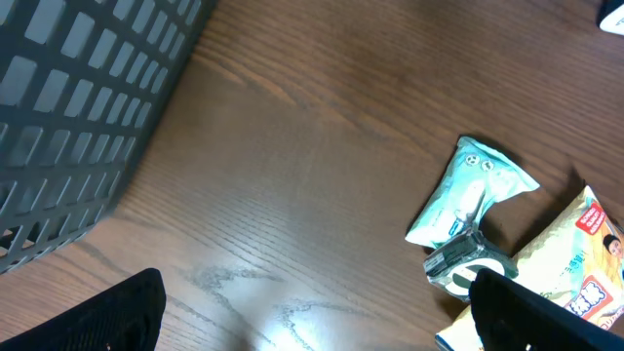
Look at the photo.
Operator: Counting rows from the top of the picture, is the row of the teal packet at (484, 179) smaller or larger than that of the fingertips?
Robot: Smaller.
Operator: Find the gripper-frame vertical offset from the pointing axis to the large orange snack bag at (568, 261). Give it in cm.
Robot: 13 down
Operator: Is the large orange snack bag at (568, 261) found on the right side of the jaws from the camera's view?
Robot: Yes.
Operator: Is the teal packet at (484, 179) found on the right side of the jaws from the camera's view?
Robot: Yes.
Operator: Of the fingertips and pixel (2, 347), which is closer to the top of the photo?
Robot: The fingertips.
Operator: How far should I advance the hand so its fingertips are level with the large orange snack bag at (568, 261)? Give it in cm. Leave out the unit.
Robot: 16
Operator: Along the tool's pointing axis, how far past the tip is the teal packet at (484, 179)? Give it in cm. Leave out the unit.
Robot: 21
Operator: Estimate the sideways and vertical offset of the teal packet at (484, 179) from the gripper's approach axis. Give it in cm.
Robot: 17 right and 7 down
